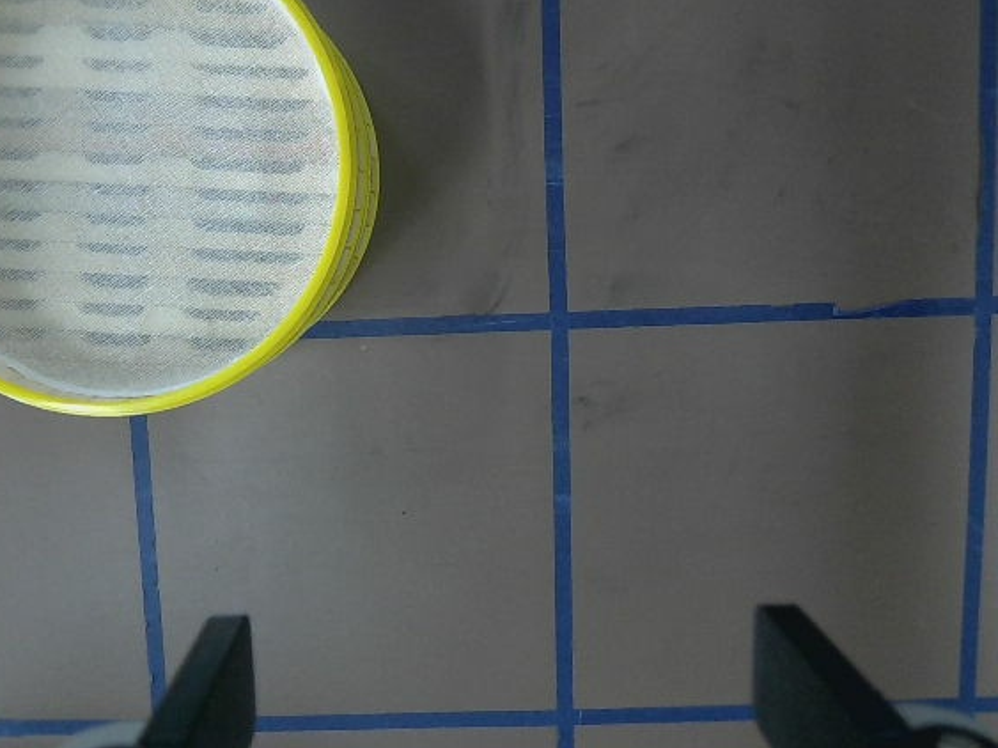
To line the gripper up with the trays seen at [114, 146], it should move 16cm to the left and 12cm up.
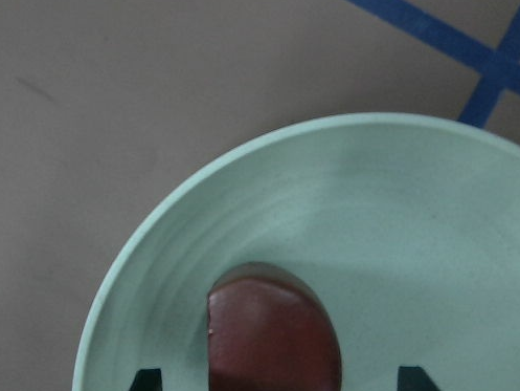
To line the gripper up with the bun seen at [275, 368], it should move 0cm to the left and 1cm up.
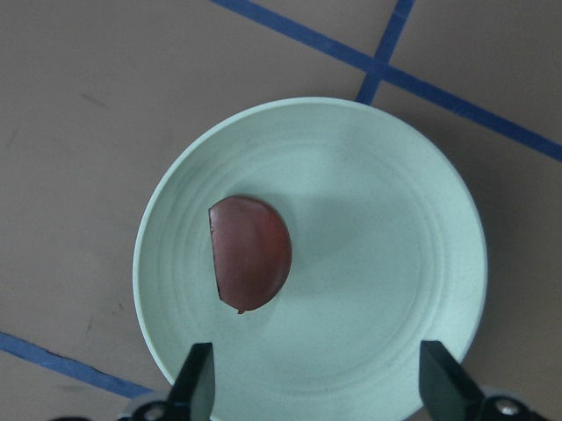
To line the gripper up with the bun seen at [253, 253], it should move 3cm to the left and 3cm up.
